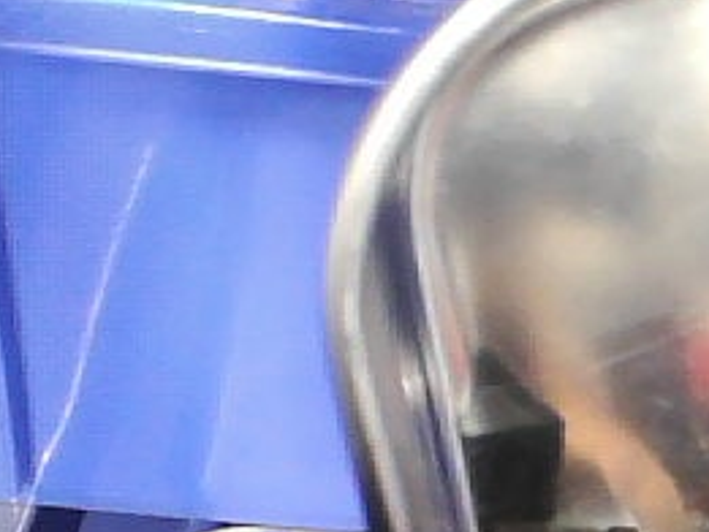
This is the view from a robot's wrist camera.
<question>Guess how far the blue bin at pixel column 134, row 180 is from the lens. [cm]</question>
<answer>Approximately 32.5cm.</answer>
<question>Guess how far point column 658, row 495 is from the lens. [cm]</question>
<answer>Approximately 12.7cm.</answer>
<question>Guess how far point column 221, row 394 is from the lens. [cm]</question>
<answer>Approximately 36.5cm.</answer>
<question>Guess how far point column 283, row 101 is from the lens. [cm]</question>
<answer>Approximately 30.4cm.</answer>
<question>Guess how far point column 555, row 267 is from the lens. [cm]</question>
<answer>Approximately 11.9cm.</answer>
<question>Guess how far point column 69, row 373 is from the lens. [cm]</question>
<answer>Approximately 36.7cm.</answer>
